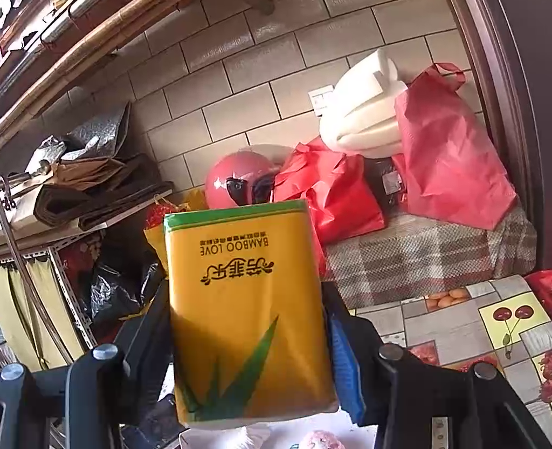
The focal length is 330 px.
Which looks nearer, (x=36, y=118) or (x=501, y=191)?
(x=501, y=191)

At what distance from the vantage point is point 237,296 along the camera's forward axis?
0.097 meters

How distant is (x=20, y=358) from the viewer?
1.394m

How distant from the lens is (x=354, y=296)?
83.7cm

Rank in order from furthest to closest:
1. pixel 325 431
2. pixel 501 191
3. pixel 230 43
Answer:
pixel 230 43
pixel 501 191
pixel 325 431

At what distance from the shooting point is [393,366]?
0.071 metres

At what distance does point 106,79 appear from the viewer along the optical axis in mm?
1195

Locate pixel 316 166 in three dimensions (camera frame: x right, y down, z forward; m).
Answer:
(0.103, -0.145, 0.826)

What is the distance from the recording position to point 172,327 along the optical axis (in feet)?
0.311

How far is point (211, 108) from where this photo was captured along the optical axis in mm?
1125

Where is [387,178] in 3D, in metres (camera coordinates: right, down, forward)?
(0.313, -0.124, 0.885)

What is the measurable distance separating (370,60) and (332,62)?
19.8 cm

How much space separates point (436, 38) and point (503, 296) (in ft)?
2.545

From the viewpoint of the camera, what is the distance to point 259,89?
3.464 feet

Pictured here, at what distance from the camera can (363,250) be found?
31.04 inches

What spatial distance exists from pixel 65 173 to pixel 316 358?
3.427 ft

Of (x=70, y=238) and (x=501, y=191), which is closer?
(x=501, y=191)

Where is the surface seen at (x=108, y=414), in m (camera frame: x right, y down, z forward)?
(-0.034, 0.040, 0.055)

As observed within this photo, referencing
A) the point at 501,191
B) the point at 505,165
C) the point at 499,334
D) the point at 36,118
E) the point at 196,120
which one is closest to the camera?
the point at 499,334

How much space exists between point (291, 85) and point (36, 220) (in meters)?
0.890

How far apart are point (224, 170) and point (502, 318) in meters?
0.825

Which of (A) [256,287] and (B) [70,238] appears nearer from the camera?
(A) [256,287]

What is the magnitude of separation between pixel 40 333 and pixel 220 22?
154.5 cm
